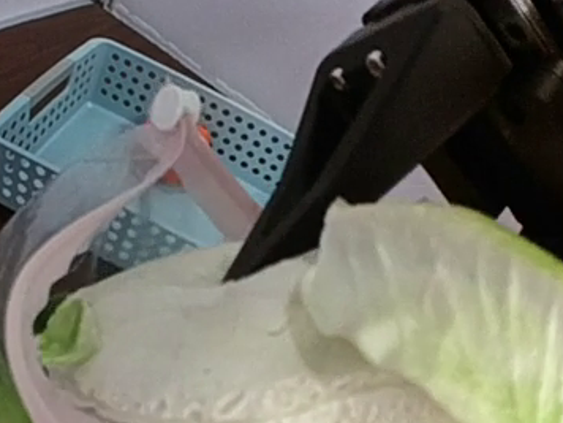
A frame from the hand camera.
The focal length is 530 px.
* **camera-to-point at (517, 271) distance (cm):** 7.1
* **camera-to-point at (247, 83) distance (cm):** 75.5
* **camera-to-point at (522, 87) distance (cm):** 10.9
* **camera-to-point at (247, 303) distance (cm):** 9.4
